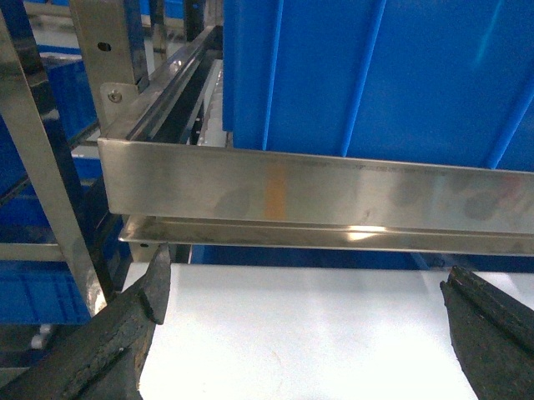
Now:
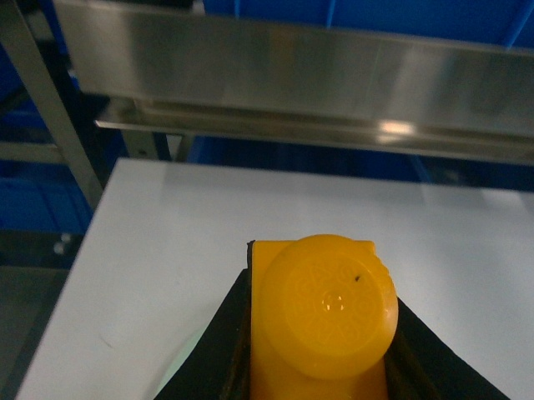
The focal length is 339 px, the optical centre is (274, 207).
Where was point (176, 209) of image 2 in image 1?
[192, 314]
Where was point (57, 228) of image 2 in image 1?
[36, 318]
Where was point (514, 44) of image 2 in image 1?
[496, 164]
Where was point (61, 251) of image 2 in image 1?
[39, 345]
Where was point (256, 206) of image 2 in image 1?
[271, 305]
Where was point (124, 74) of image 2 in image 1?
[155, 196]
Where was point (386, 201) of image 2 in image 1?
[392, 290]
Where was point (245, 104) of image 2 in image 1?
[267, 218]
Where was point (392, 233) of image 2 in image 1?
[403, 324]
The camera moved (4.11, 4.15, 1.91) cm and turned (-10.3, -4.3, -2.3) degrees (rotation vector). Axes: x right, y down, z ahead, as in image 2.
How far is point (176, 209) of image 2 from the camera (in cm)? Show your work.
Same point in image 1: (192, 314)
Lens distortion: small
With the camera's turn undone = (192, 314) rotated by (10.3, 4.3, 2.3) degrees = (218, 246)
Disparity in x = 218 - 176 = 42 px
Pixels from centre = 218 - 274 = -56 px
Depth = (focal length · move right - pixels from centre · move ahead) / disparity = (339 · 4.11 - (-56) · 1.91) / 42 = (1393.29 - (-106.96)) / 42 = 1500.25 / 42 = 35.7 cm
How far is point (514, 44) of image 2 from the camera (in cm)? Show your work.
Same point in image 1: (496, 164)
Lens distortion: small
With the camera's turn undone = (496, 164) rotated by (10.3, 4.3, 2.3) degrees = (547, 106)
Disparity in y = 106 - 44 = 62 px
Pixels from centre = 106 - 207 = -101 px
Depth = (focal length · move down - pixels from centre · move ahead) / disparity = (339 · 4.15 - (-101) · 1.91) / 62 = (1406.85 - (-192.91)) / 62 = 1599.76 / 62 = 25.8 cm
